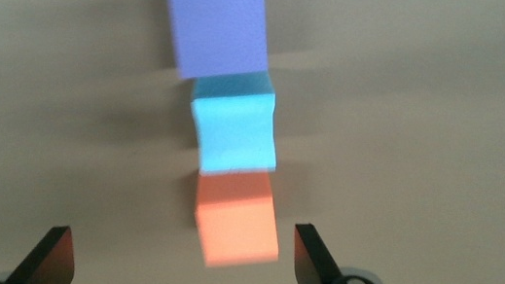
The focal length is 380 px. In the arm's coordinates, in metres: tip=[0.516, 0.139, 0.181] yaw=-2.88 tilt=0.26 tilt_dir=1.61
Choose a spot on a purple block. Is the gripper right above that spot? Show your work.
Purple block: at (216, 15)
Spot straight below the gripper: (201, 116)
Error right in the image ≈ 0.010 m
Error up in the image ≈ 0.074 m
Image right, in the arm's axes = (cos(yaw), sin(yaw)) = (cos(-2.88), sin(-2.88)) = (-0.966, -0.259)
Image up, in the arm's axes = (-sin(yaw), cos(yaw)) = (0.259, -0.966)
Move = error right × image right + error up × image up = 0.010 × (-0.966, -0.259) + 0.074 × (0.259, -0.966) = (0.010, -0.074) m
Goal = tip + move = (0.516, 0.139) + (0.010, -0.074) = (0.526, 0.065) m
Length of the move = √(0.010² + (-0.074)²) = 0.075 m
Lined up (within 0.02 m)? 0.075 ≥ 0.02, so no
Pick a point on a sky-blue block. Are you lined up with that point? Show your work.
Sky-blue block: at (233, 106)
Spot straight below the gripper: (201, 116)
Error right in the image ≈ 0.023 m
Error up in the image ≈ 0.007 m
Image right, in the arm's axes = (cos(yaw), sin(yaw)) = (cos(-2.88), sin(-2.88)) = (-0.966, -0.259)
Image up, in the arm's axes = (-sin(yaw), cos(yaw)) = (0.259, -0.966)
Move = error right × image right + error up × image up = 0.023 × (-0.966, -0.259) + 0.007 × (0.259, -0.966) = (-0.020, -0.013) m
Goal = tip + move = (0.516, 0.139) + (-0.020, -0.013) = (0.496, 0.126) m
Length of the move = √((-0.020)² + (-0.013)²) = 0.024 m
Lined up (within 0.02 m)? 0.024 ≥ 0.02, so no
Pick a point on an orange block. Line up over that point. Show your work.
Orange block: at (235, 218)
Spot straight below the gripper: (201, 116)
Error right in the image ≈ 0.027 m
Error up in the image ≈ -0.092 m
Image right, in the arm's axes = (cos(yaw), sin(yaw)) = (cos(-2.88), sin(-2.88)) = (-0.966, -0.259)
Image up, in the arm's axes = (-sin(yaw), cos(yaw)) = (0.259, -0.966)
Move = error right × image right + error up × image up = 0.027 × (-0.966, -0.259) + (-0.092) × (0.259, -0.966) = (-0.050, 0.082) m
Goal = tip + move = (0.516, 0.139) + (-0.050, 0.082) = (0.466, 0.221) m
Length of the move = √((-0.050)² + 0.082²) = 0.096 m
Lined up to begin with (within 0.02 m)? 0.096 ≥ 0.02, so no
